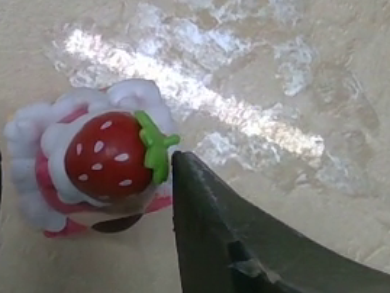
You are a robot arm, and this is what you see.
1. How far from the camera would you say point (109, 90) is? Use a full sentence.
The distance between the lens and point (109, 90) is 16.3 cm.
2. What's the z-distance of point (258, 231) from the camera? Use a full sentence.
Point (258, 231) is at a depth of 10.0 cm.
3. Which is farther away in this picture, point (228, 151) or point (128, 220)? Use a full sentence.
Between point (228, 151) and point (128, 220), the greater distance from the camera belongs to point (228, 151).
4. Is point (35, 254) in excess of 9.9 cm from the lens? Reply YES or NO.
YES
